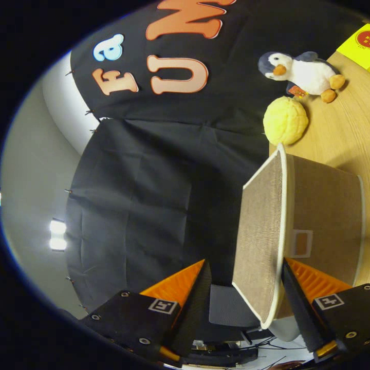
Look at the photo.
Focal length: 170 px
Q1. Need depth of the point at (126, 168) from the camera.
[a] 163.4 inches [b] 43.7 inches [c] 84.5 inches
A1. [b] 43.7 inches

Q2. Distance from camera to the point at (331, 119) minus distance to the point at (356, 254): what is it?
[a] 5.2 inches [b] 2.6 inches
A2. [a] 5.2 inches

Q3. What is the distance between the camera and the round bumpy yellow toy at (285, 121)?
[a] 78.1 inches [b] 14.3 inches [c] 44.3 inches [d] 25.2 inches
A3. [b] 14.3 inches

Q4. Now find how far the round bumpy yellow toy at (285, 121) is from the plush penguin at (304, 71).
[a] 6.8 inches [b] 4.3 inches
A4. [a] 6.8 inches

